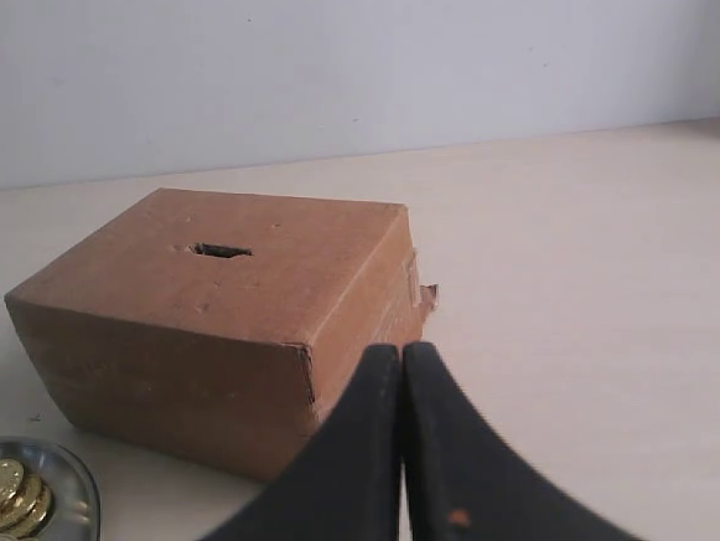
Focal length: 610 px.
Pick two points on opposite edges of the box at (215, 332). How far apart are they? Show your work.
Real size ≈ 24.8 cm
Opposite edges: (80, 427), (400, 203)
Size in pixels = √((400 - 80)² + (427 - 203)²) = 391 px
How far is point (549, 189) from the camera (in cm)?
58.5
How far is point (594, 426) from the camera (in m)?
0.348
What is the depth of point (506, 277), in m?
0.475
